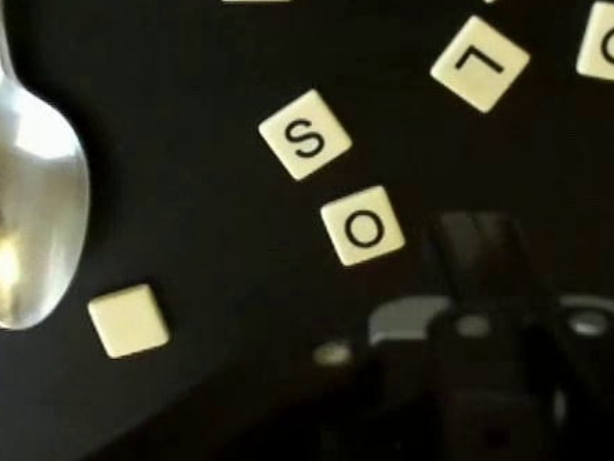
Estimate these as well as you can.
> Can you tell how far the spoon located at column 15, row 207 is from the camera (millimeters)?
~269 mm
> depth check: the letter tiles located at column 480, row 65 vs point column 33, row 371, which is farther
Point column 33, row 371
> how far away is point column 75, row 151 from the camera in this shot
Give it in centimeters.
~26.8 cm
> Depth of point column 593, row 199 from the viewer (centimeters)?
~27.7 cm
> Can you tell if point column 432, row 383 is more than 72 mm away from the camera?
Yes
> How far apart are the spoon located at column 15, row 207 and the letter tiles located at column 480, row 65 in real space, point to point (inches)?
~5.1 in
